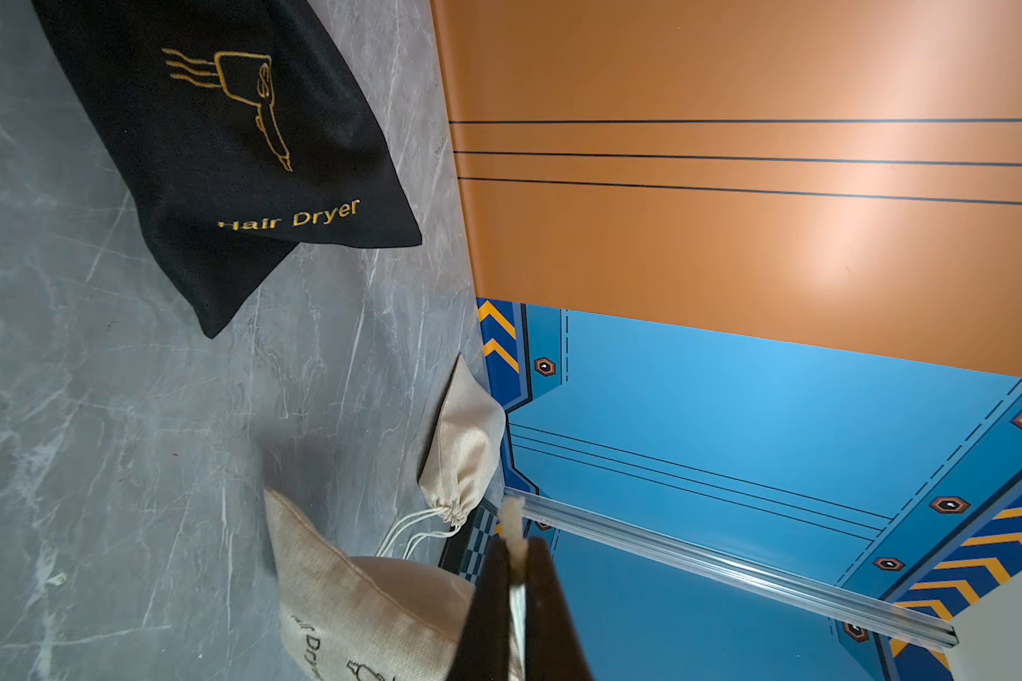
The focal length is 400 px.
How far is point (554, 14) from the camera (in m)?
0.452
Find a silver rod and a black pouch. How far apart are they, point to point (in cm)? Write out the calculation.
Silver rod: pixel (826, 600), depth ≈ 84.4 cm
Black pouch: pixel (218, 92), depth ≈ 20.3 cm
Offset across the image ≈ 103.2 cm
Depth offset = 84.4 - 20.3 = 64.1 cm
Distance = √(offset across the image² + depth offset²) = √(103.2² + 64.1²) = 121.5 cm
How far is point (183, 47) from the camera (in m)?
0.191
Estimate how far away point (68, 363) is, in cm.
21.4
